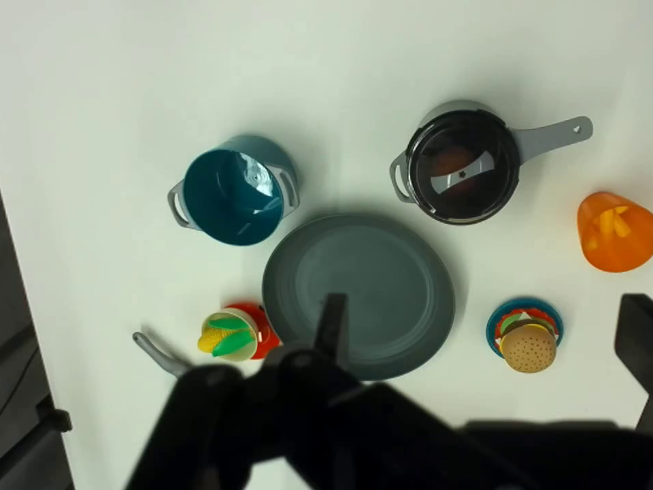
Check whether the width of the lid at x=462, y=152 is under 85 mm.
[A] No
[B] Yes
[A]
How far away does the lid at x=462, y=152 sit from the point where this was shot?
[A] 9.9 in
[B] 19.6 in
[B]
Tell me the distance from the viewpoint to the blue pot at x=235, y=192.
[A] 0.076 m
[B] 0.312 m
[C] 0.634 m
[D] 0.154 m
[C]
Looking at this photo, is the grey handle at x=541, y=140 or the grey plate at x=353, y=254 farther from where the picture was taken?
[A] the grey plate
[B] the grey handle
[A]
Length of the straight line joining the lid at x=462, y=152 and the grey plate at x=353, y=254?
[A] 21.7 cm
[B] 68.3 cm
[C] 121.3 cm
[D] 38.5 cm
[A]
